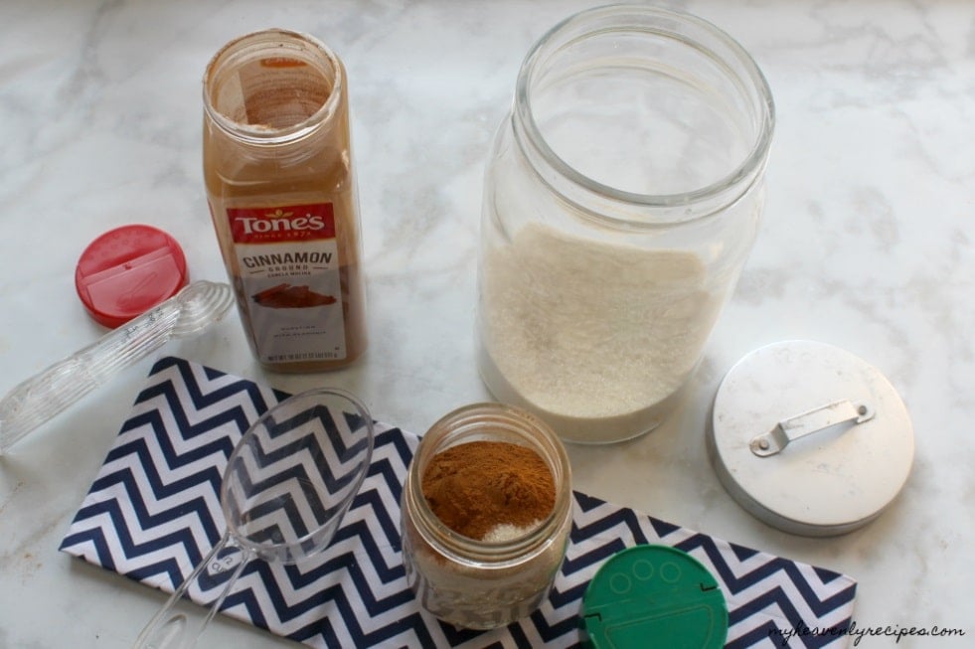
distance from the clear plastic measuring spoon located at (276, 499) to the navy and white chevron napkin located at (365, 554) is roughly 5 centimetres
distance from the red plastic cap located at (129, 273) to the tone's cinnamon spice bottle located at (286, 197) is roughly 17 centimetres
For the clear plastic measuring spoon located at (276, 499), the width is 6 centimetres.
